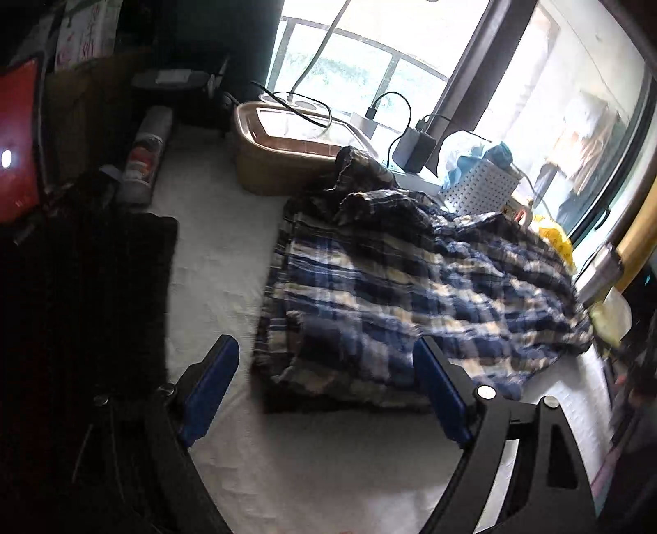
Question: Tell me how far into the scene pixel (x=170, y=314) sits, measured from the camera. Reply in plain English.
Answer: The camera is separated from pixel (x=170, y=314) by 131 mm.

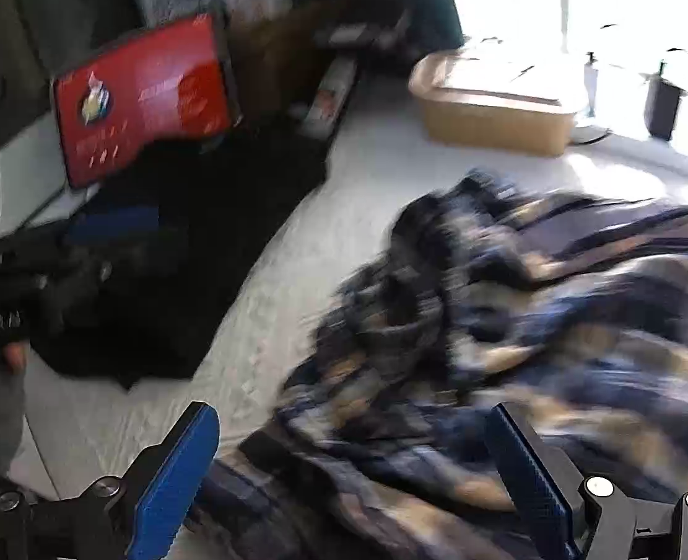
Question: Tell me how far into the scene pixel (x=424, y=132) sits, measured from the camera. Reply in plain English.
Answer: The camera is separated from pixel (x=424, y=132) by 357 mm.

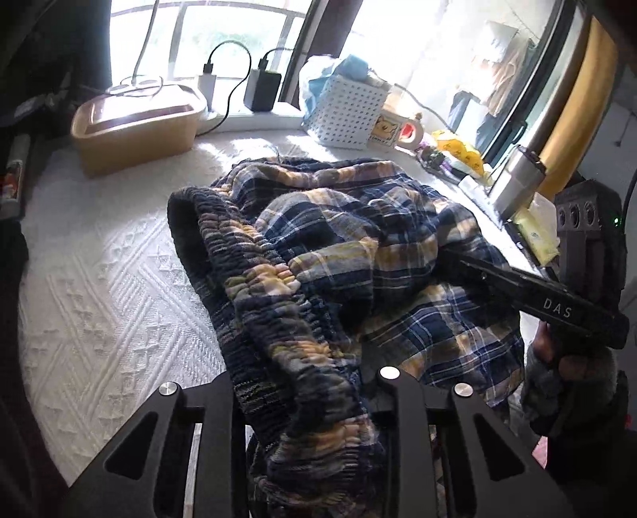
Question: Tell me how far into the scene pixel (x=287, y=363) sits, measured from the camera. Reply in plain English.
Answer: The camera is separated from pixel (x=287, y=363) by 61 mm.

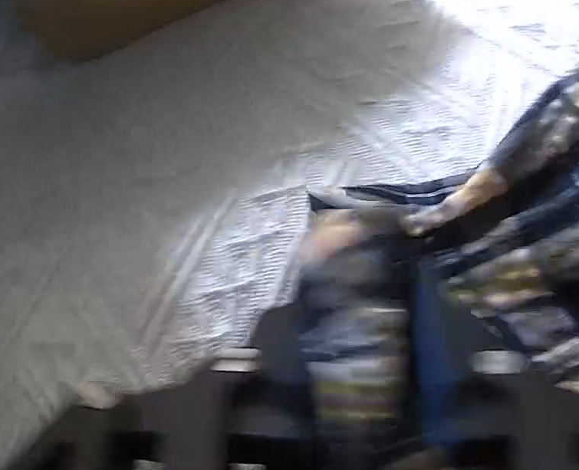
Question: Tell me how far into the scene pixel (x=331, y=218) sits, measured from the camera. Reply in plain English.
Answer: The camera is separated from pixel (x=331, y=218) by 123 mm.

